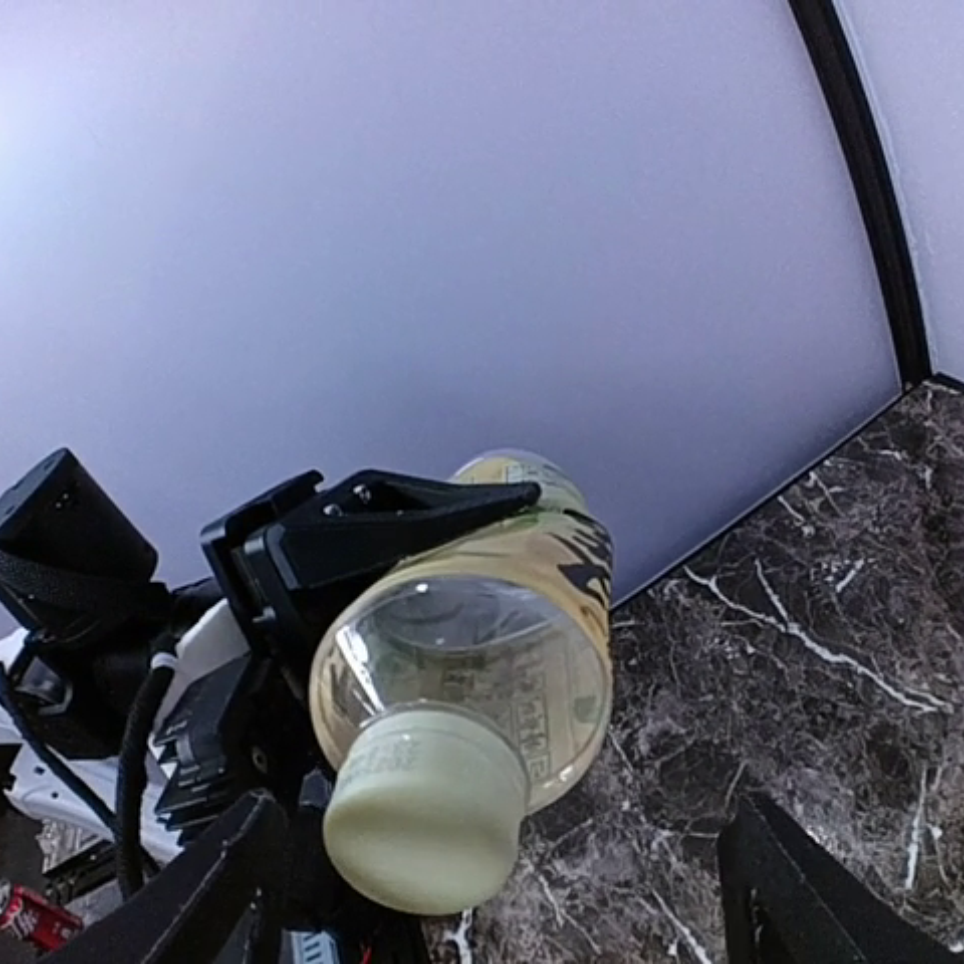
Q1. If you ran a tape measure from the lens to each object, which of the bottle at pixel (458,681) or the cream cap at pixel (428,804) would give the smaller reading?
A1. the cream cap

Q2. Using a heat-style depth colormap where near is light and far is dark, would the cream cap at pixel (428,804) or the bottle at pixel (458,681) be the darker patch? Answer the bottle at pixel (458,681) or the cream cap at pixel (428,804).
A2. the bottle

